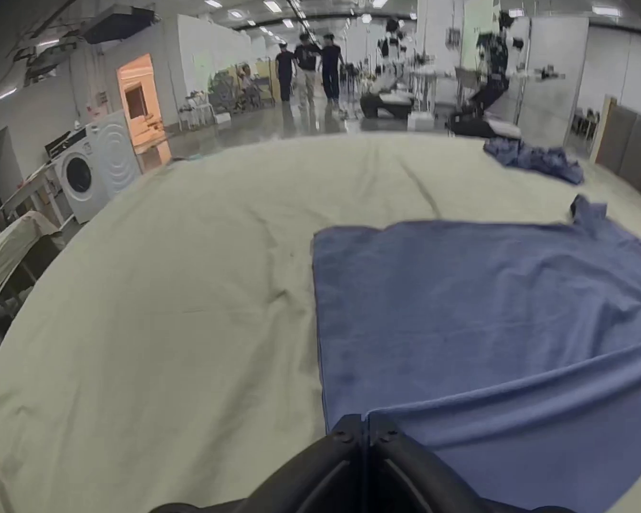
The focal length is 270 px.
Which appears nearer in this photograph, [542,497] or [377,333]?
[542,497]

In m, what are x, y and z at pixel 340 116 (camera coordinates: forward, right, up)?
(3.889, 0.238, 2.184)

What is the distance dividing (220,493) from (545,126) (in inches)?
141.24

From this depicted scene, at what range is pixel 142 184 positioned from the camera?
782mm

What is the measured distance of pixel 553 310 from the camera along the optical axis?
0.704ft

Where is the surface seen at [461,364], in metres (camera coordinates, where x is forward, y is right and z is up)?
(0.187, 0.114, -0.086)

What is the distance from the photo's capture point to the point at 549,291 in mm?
237

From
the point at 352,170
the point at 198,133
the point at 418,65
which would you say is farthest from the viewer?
the point at 198,133

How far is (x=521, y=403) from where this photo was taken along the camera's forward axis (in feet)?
0.462

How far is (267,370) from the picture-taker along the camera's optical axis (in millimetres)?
208

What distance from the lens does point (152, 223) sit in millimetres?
495

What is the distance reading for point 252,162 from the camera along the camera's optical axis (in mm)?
702

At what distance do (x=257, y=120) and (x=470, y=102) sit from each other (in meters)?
3.693

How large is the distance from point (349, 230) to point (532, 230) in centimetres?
29.4

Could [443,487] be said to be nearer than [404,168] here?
Yes

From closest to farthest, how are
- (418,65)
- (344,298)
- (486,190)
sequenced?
(344,298)
(486,190)
(418,65)

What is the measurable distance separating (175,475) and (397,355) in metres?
0.205

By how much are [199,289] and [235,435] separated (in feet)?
0.608

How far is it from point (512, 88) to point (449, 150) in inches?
134.06

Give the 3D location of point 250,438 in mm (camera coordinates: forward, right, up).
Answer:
(163, -56, -128)

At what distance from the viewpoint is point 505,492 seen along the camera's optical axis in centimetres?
9.2

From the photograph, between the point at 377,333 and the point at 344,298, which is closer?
the point at 377,333

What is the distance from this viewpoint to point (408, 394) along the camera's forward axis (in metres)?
0.174
